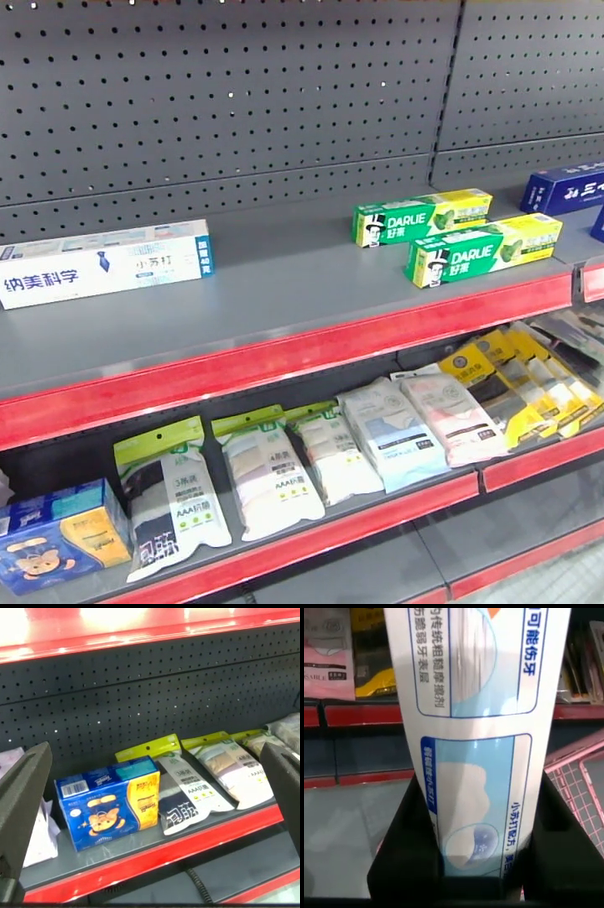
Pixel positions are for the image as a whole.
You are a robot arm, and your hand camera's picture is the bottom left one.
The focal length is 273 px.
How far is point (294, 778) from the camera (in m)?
0.103
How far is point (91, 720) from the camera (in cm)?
59.2
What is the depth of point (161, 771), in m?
0.584
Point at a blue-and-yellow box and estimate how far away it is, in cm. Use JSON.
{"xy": [107, 808], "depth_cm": 43.8}
